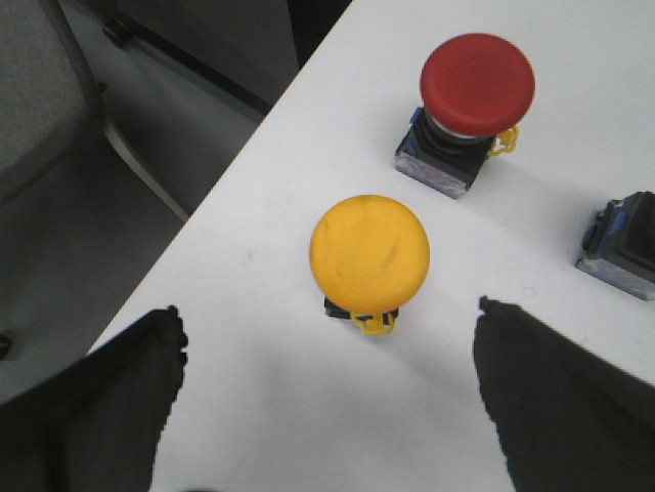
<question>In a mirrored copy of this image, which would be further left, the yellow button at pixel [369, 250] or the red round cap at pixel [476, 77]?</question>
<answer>the red round cap</answer>
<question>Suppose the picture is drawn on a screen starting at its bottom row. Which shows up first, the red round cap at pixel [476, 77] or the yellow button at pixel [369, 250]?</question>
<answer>the yellow button</answer>
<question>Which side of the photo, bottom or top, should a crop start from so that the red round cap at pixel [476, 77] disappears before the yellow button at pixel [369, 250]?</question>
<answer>top</answer>
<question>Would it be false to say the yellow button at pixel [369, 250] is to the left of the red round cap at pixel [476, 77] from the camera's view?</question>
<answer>no</answer>
